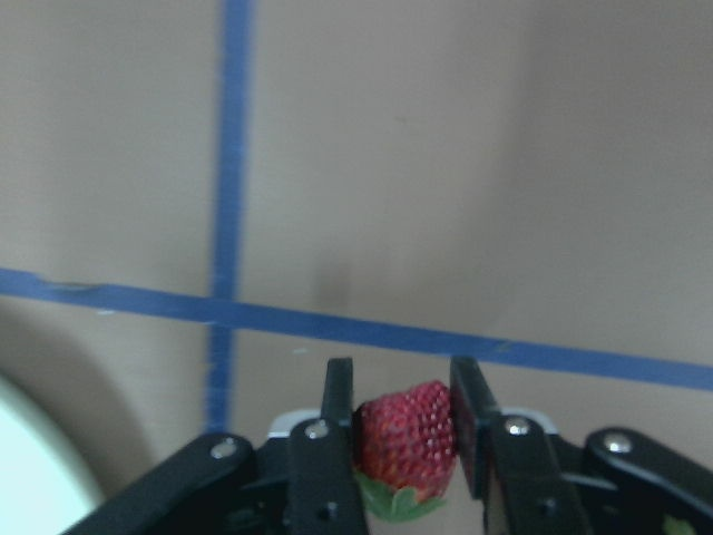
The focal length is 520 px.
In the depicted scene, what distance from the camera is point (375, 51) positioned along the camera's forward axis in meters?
0.161

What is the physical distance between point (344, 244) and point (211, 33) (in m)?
0.078

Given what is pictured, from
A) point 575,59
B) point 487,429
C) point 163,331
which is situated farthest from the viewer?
point 163,331

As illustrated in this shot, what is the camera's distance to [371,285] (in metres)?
0.181

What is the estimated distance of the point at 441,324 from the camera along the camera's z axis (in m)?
0.185

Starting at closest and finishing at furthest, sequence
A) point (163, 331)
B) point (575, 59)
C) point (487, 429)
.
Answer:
1. point (487, 429)
2. point (575, 59)
3. point (163, 331)

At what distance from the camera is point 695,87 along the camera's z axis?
0.542 feet

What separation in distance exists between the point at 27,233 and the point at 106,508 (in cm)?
12.3

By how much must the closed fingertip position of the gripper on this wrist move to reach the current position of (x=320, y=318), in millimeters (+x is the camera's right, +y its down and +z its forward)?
(-27, -20, 25)

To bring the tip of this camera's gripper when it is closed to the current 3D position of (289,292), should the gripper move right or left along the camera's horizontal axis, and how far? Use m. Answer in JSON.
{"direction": "left", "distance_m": 0.038}

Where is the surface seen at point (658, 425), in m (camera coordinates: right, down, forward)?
(0.111, 0.060, 0.196)

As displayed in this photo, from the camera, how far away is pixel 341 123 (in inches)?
6.57

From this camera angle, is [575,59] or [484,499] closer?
[484,499]

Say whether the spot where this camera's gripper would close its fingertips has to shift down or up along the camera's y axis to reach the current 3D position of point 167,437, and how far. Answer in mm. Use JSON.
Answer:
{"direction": "down", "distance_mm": 26}

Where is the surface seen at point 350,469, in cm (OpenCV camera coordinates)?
(-0.3, 3.8, 9.7)

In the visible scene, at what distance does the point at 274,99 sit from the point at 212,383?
0.103 meters

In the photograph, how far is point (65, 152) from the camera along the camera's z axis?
0.168 meters

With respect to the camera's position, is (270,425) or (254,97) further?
(270,425)

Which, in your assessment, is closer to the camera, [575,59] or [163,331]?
[575,59]

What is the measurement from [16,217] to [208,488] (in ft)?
0.429

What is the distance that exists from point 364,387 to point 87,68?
0.140 metres

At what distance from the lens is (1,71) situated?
0.531 ft

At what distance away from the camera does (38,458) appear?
18.0cm

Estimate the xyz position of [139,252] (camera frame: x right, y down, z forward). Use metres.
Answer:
(-0.077, -0.004, 0.177)

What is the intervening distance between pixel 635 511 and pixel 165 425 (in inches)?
6.26

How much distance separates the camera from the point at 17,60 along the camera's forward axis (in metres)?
0.161

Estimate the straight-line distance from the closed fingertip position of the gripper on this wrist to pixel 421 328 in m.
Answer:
0.032
